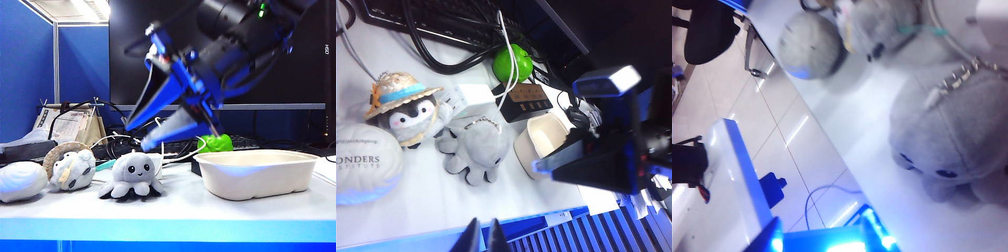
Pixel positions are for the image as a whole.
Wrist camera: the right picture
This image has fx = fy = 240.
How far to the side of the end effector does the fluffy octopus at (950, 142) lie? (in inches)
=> 2.2in right
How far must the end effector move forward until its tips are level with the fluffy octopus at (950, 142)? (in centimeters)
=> 2.4cm
